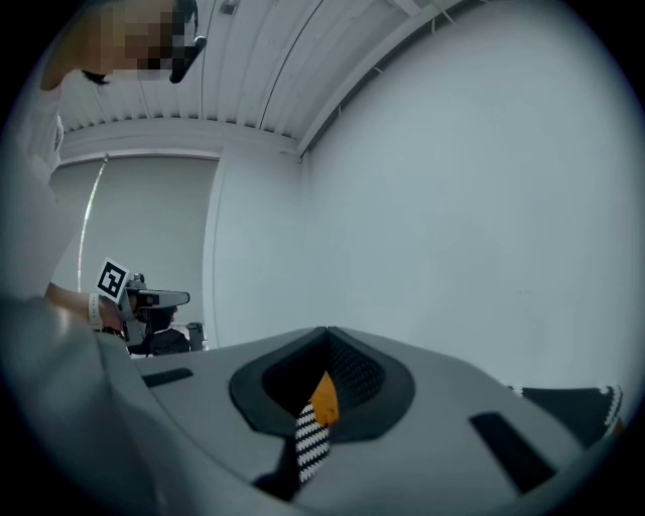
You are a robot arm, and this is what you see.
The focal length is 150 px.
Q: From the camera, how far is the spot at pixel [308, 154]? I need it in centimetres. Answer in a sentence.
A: Seen from the camera, the spot at pixel [308, 154] lies at a depth of 182.8cm.
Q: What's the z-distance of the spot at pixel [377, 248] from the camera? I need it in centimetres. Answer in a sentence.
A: The z-distance from the camera to the spot at pixel [377, 248] is 90.0cm.
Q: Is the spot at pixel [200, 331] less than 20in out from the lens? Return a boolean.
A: false
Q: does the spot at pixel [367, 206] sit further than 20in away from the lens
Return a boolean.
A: true
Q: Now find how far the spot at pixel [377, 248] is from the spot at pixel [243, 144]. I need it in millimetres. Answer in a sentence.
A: The 3D distance between the spot at pixel [243, 144] and the spot at pixel [377, 248] comes to 1981mm.
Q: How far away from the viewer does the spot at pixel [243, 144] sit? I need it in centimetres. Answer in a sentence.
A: The distance between the lens and the spot at pixel [243, 144] is 150.2cm.
